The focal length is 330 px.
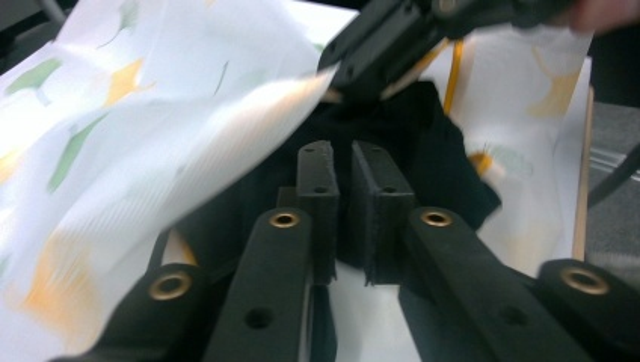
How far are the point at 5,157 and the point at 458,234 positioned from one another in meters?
0.361

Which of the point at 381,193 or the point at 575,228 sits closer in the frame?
the point at 381,193

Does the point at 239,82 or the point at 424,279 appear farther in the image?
the point at 239,82

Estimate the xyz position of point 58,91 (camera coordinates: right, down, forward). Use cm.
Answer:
(-26.6, -9.2, 33.0)

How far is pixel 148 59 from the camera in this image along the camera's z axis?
0.351 meters

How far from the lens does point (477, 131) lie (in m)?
0.264

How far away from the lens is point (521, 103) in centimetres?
24.2

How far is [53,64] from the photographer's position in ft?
1.185

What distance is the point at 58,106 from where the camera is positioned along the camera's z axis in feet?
1.028

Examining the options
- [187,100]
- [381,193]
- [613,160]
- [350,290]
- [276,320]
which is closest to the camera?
[276,320]

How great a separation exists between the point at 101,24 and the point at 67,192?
243mm

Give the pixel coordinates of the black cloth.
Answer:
(421, 142)

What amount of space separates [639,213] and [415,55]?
4.222 ft

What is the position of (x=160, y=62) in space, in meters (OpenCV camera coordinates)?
(-0.170, -0.127, 0.347)

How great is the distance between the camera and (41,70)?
0.354 m

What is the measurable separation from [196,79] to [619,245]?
119.6cm

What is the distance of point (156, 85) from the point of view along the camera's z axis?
328mm

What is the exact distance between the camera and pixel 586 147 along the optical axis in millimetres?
259
